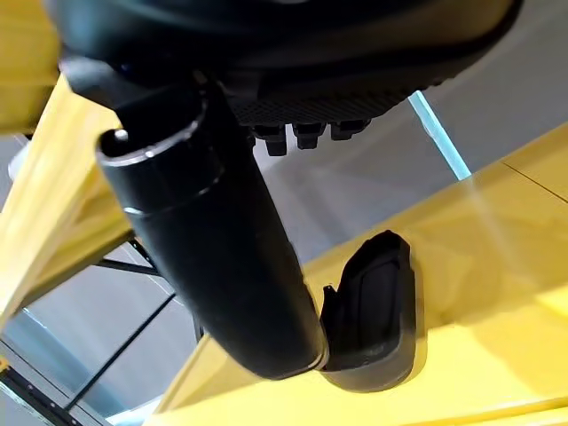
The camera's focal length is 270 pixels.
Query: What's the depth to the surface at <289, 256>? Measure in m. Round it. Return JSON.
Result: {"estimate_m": 0.07}
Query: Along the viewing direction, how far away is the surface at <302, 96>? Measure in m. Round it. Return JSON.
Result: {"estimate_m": 0.06}
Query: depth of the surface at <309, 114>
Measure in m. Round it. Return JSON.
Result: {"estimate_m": 0.07}
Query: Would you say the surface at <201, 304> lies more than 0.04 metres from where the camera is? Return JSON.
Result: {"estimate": true}
